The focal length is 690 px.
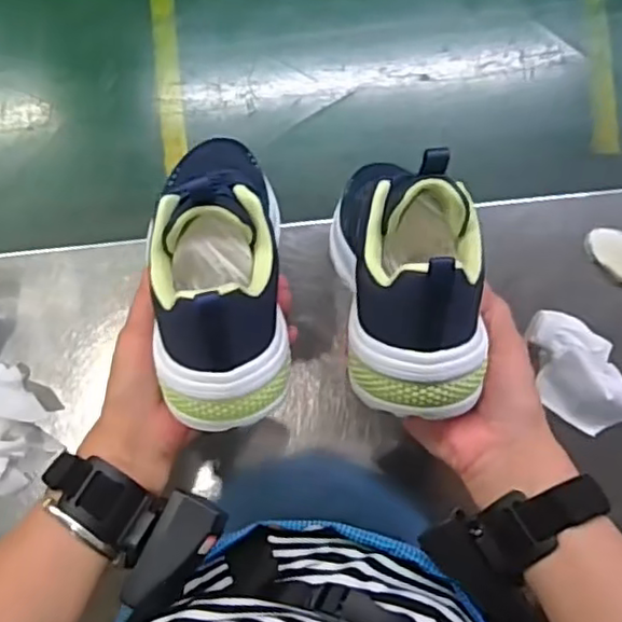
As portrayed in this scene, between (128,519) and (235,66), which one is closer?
(128,519)

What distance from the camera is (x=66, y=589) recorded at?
0.35m

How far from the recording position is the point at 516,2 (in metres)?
0.59

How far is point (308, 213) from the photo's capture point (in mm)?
558

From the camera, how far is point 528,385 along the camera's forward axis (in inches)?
15.70

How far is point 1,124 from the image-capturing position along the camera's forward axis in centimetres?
57.7

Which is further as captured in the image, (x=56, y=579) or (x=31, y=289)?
(x=31, y=289)

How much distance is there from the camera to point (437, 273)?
13.41 inches

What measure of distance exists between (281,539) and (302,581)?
0.138 ft

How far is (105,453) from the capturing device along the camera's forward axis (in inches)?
15.14

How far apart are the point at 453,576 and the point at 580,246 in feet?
0.92

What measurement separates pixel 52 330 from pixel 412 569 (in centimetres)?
33.4

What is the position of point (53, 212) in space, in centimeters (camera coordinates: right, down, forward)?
(-23.4, -8.8, 60.4)

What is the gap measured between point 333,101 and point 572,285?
0.24 meters

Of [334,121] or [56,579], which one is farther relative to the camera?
[334,121]

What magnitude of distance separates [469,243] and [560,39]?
11.27 inches

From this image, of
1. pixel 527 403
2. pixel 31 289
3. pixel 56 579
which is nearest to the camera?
pixel 56 579

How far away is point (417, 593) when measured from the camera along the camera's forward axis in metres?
0.41

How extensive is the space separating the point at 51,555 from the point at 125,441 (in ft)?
0.24

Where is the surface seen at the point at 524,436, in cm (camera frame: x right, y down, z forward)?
(11.6, 7.0, 39.1)

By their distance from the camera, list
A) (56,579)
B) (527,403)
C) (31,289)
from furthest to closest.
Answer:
(31,289) → (527,403) → (56,579)

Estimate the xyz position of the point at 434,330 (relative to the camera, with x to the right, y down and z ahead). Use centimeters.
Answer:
(6.0, 1.1, 35.4)

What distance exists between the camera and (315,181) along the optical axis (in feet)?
1.86
